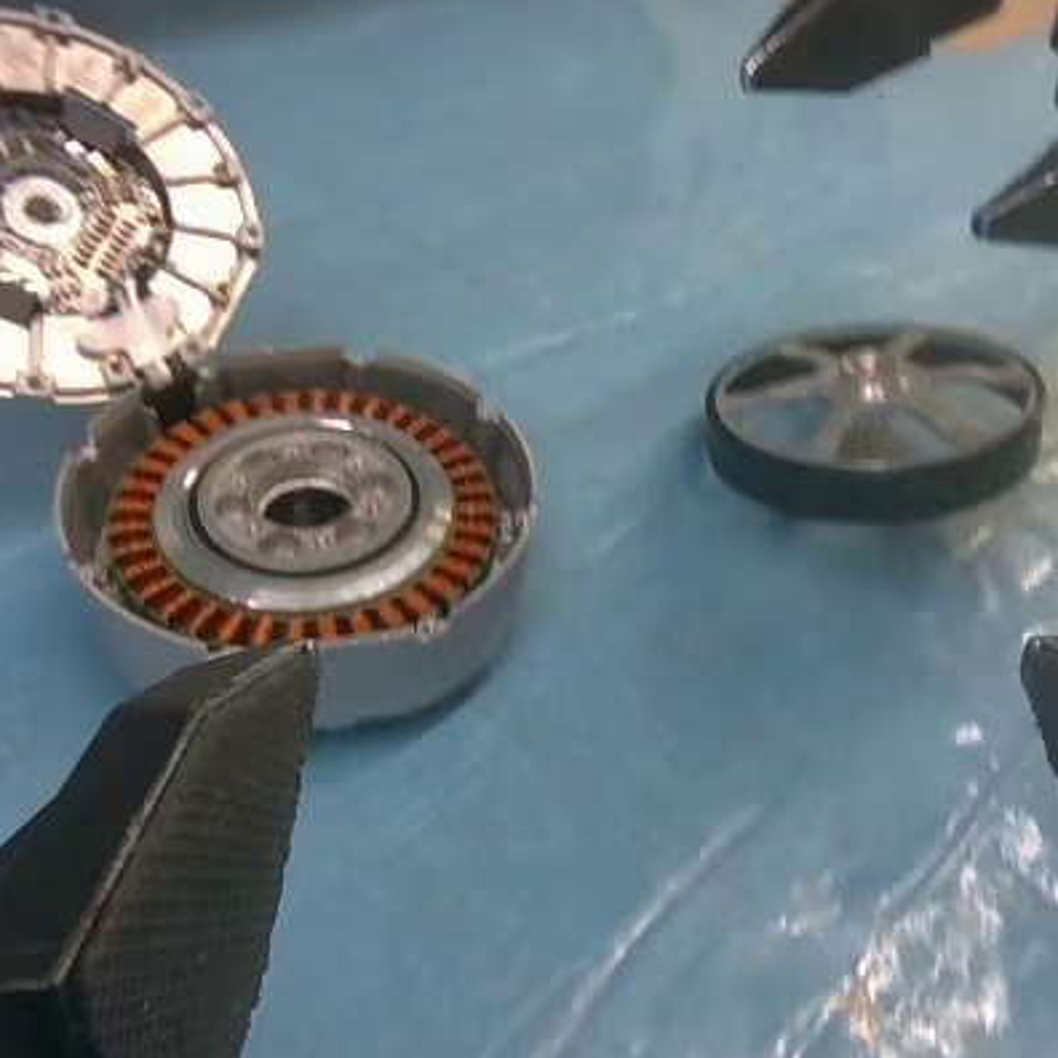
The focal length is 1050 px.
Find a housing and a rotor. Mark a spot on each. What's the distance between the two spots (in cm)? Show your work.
Housing: pixel (300, 533), depth ≈ 20.5 cm
Rotor: pixel (874, 420), depth ≈ 25.4 cm
Difference across the image ≈ 13.1 cm
Depth difference = 25.4 - 20.5 = 4.9 cm
Straight-line distance = sqrt(difference across the image^2 + depth difference^2) = sqrt(13.1^2 + 4.9^2) = 14.0 cm
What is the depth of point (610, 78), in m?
0.462
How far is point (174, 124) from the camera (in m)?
0.241
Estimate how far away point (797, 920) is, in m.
0.190
